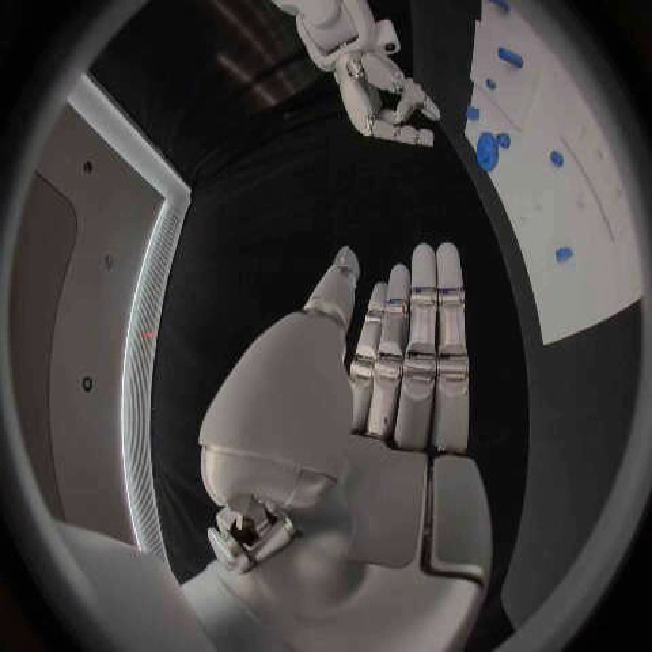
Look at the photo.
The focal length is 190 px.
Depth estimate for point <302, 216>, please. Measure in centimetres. 81.7 centimetres.
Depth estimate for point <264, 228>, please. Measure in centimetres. 85.8 centimetres.
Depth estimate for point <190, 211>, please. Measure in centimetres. 110.5 centimetres.
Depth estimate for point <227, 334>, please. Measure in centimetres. 71.7 centimetres.
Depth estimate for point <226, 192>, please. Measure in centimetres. 106.5 centimetres.
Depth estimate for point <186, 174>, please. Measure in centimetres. 102.8 centimetres.
